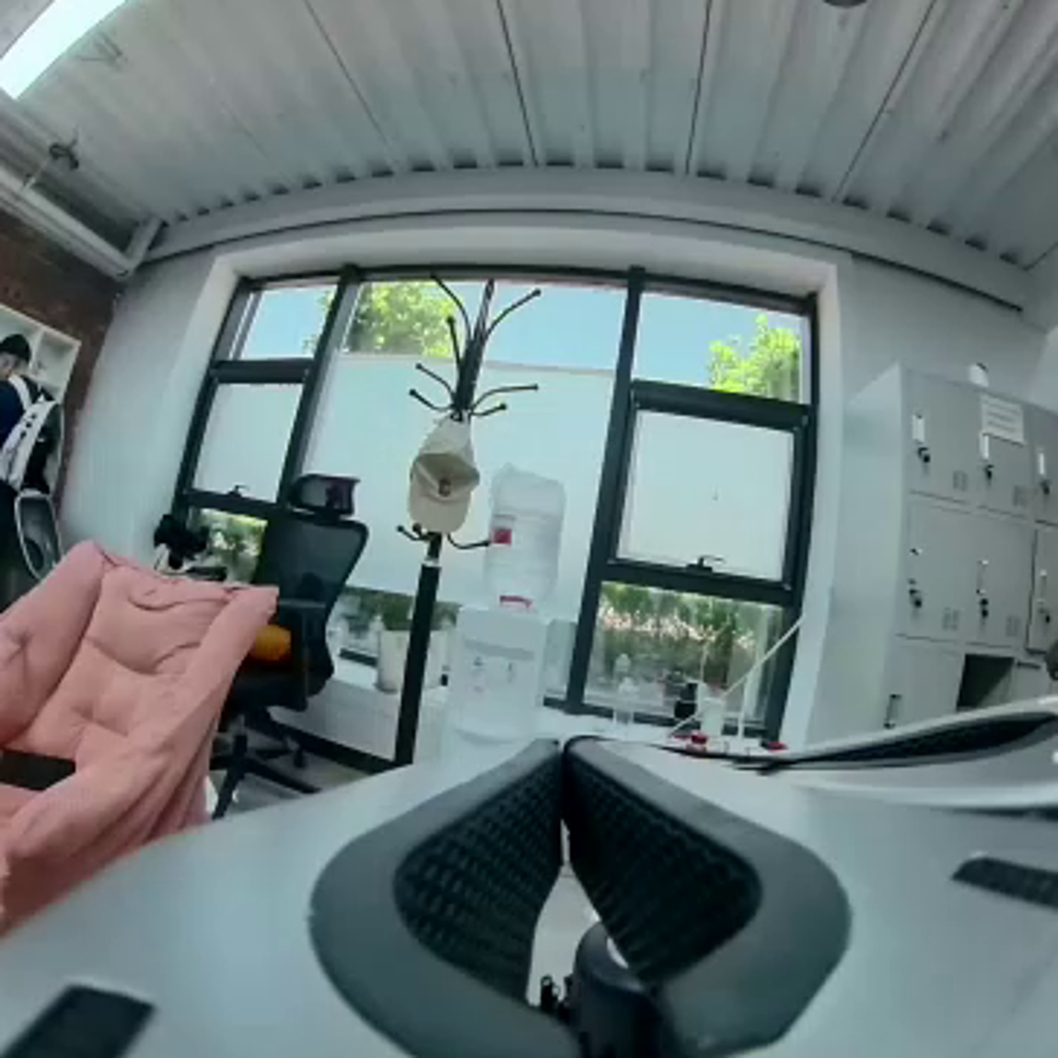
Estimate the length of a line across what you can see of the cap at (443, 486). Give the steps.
Actual size: about 25.5 cm
Edges: (439, 530), (450, 420)
Size in pixels = sqrt((450 - 439)^2 + (530 - 420)^2) = 111 px
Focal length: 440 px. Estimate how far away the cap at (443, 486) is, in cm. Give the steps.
Depth = focal length * actual size / size in pixels = 440 * 25.5 / 111 = 101.1 cm
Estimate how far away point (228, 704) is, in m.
1.025
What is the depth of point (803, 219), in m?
1.605
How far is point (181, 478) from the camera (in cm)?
221.0
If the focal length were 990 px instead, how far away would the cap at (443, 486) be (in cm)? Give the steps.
Depth = focal length * actual size / size in pixels = 990 * 25.5 / 111 = 227.4 cm
